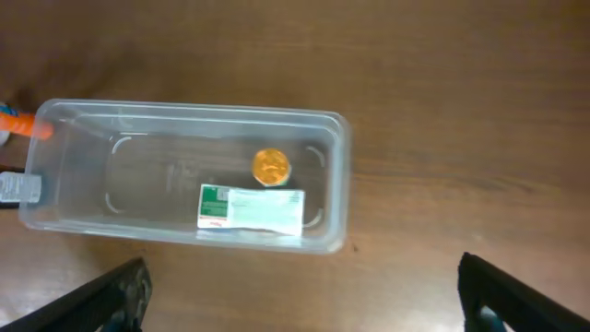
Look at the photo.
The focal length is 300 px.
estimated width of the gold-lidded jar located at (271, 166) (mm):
42
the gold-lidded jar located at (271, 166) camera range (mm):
327
